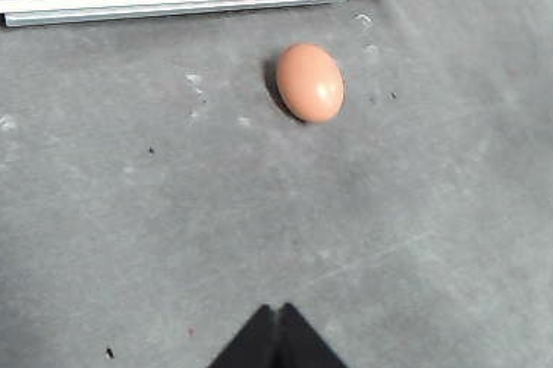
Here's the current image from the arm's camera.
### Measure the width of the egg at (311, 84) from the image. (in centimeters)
That'd be about 4.4 centimeters.

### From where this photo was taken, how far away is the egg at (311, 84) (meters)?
Depth: 0.446 meters.

